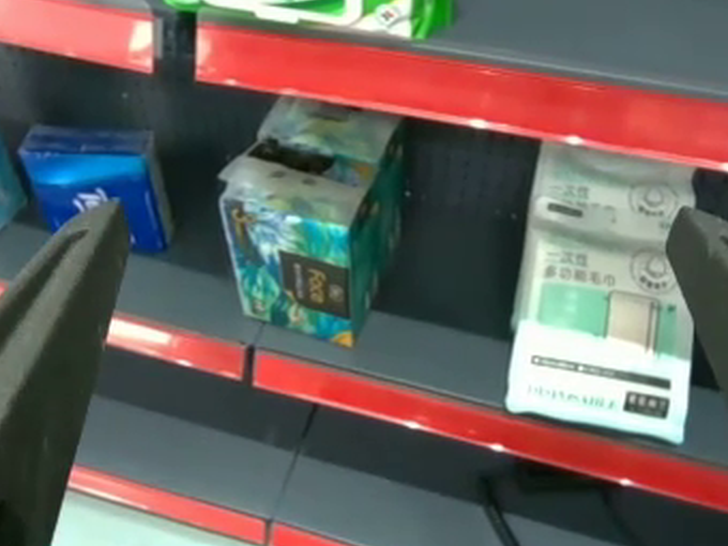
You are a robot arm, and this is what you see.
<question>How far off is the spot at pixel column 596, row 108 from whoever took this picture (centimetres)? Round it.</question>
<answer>That's 44 cm.</answer>
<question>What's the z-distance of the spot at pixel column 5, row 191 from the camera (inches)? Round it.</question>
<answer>That's 34 in.</answer>
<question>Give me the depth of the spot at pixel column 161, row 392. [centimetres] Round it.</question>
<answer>About 114 cm.</answer>
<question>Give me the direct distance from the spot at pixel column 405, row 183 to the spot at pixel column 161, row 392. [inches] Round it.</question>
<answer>Around 22 in, point to point.</answer>
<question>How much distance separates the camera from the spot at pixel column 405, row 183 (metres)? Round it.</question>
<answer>Its depth is about 0.88 m.</answer>
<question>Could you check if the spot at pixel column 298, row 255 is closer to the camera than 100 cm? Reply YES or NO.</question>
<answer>YES</answer>
